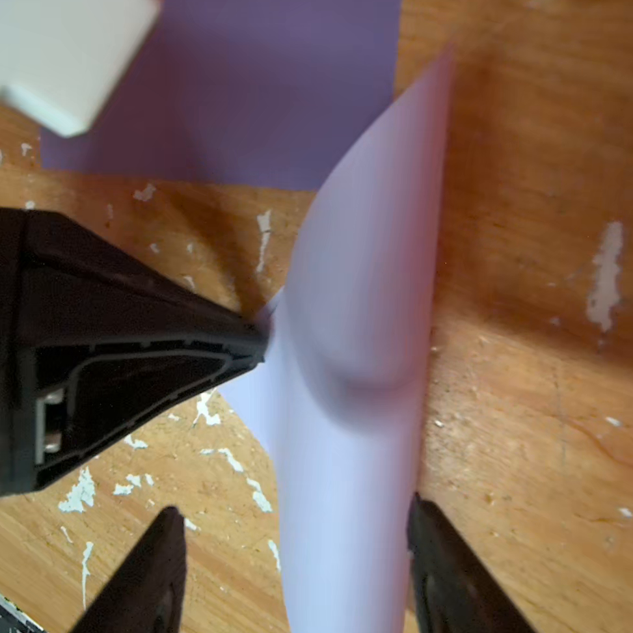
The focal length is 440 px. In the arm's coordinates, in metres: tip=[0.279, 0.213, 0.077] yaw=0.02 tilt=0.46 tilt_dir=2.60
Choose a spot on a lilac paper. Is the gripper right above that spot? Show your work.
Lilac paper: at (256, 83)
Spot straight below the gripper: (371, 395)
Error right in the picture ≈ -0.043 m
Error up in the picture ≈ 0.097 m
Picture right, in the arm's axes = (cos(yaw), sin(yaw)) = (cos(0.02), sin(0.02)) = (1.000, 0.020)
Picture up, in the arm's axes = (-sin(yaw), cos(yaw)) = (-0.020, 1.000)
Move = error right · picture right + error up · picture up = -0.043 · (1.000, 0.020) + 0.097 · (-0.020, 1.000) = (-0.045, 0.096) m
Goal = tip + move = (0.279, 0.213) + (-0.045, 0.096) = (0.234, 0.309) m
Length of the move = √((-0.045)² + 0.096²) = 0.106 m
Lined up (within 0.02 m)? 0.106 ≥ 0.02, so no
